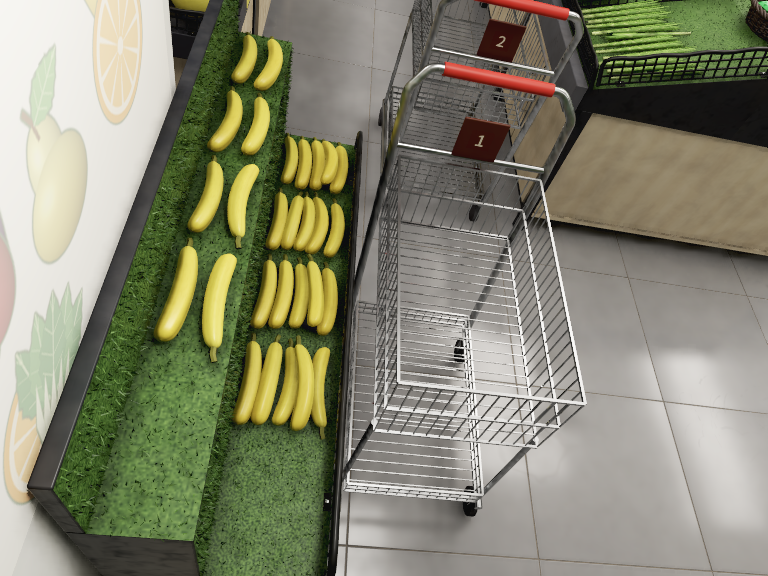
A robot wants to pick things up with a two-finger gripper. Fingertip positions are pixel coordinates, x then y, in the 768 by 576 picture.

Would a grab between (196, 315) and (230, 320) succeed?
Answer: Yes

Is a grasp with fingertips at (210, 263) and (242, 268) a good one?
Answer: No

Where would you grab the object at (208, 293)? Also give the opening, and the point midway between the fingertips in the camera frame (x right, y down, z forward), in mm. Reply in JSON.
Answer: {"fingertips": [[196, 306], [231, 310]], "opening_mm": 53, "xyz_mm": [-262, 32, 914]}

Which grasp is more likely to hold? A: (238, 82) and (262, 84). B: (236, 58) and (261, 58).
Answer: B

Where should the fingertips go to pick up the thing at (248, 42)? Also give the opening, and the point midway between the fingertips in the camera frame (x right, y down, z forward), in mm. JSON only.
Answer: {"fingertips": [[236, 60], [260, 65]], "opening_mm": 52, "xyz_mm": [-295, -489, 1287]}

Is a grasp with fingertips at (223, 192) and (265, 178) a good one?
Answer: No

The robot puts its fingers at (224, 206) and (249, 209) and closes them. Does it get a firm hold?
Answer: Yes

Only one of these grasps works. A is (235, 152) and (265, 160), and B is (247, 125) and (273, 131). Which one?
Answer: B

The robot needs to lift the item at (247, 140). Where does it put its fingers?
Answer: [[247, 127], [273, 132]]

